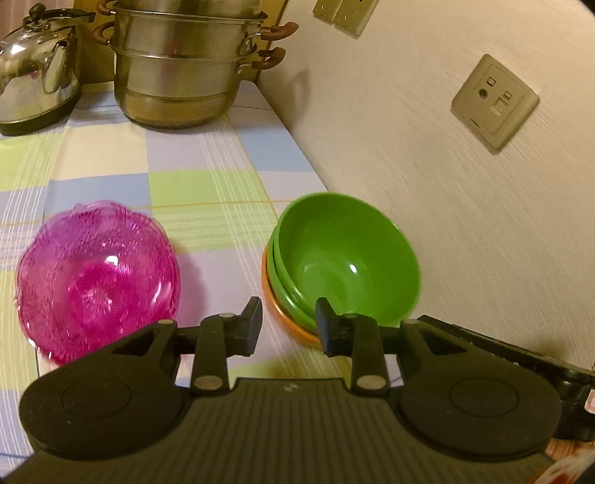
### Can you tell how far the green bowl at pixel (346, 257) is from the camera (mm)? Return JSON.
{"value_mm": 310}

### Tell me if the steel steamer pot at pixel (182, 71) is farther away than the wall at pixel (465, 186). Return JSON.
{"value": true}

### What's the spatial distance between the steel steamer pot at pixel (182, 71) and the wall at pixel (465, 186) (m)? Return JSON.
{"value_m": 0.441}

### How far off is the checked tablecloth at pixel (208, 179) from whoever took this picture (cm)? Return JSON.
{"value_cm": 41.7}

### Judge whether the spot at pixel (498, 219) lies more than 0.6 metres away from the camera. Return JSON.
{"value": false}

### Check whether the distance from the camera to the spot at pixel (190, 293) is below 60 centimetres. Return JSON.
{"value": true}

